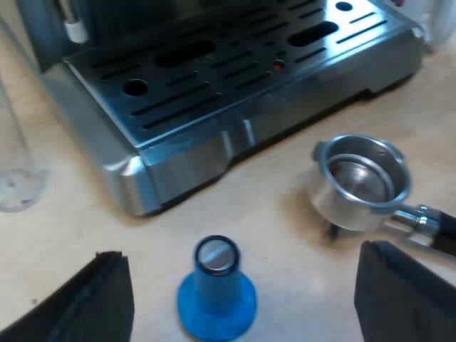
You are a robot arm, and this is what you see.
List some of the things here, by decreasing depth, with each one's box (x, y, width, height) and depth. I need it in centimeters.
1. silver espresso machine: [0, 0, 423, 215]; 31.8 cm
2. clear plastic container: [0, 79, 47, 133]; 30.7 cm
3. metal portafilter: [308, 134, 148, 122]; 29.2 cm
4. blue coffee tamper: [177, 236, 79, 106]; 23.9 cm

